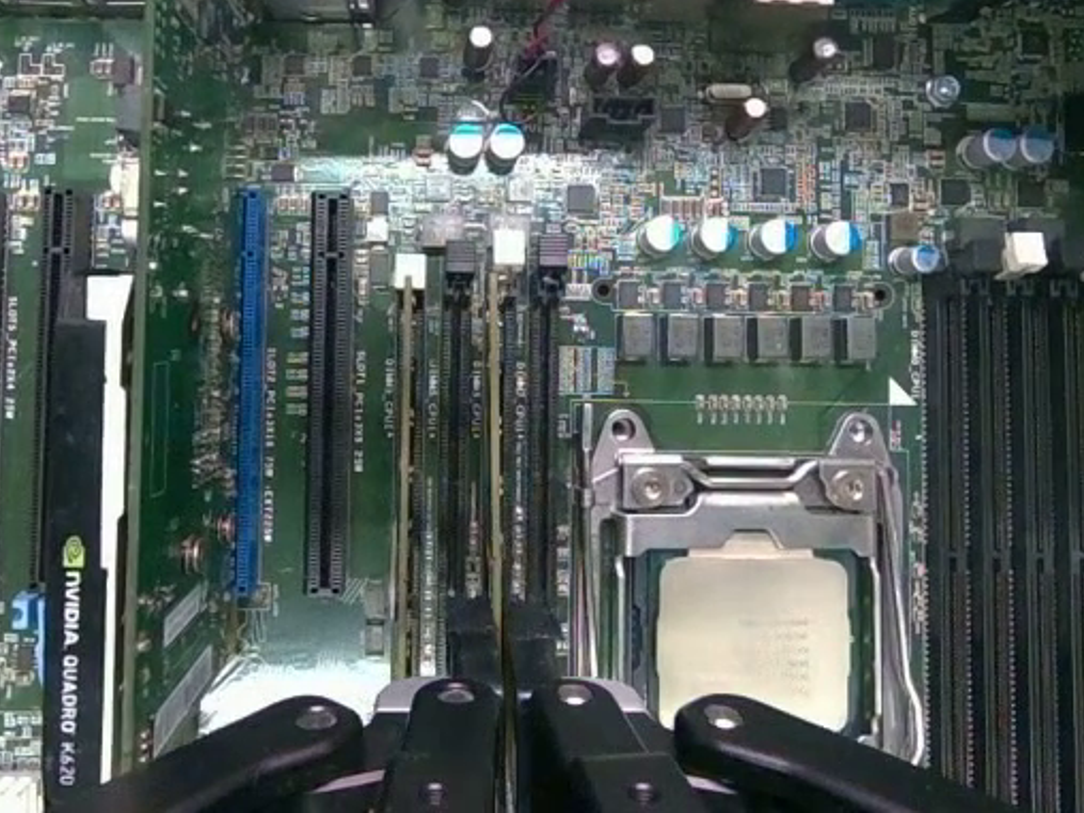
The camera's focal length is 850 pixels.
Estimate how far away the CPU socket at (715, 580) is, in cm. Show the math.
True size ≈ 7.4 cm
Opposite edges: (578, 577), (902, 586)
Apparent size = √((902 - 578)² + (586 - 577)²) = 324 px
Distance = focal length · true size / apparent size = 850 · 7.4 / 324 = 19.4 cm
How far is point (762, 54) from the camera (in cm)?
20.2
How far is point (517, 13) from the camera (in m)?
0.20
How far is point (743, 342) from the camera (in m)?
0.20
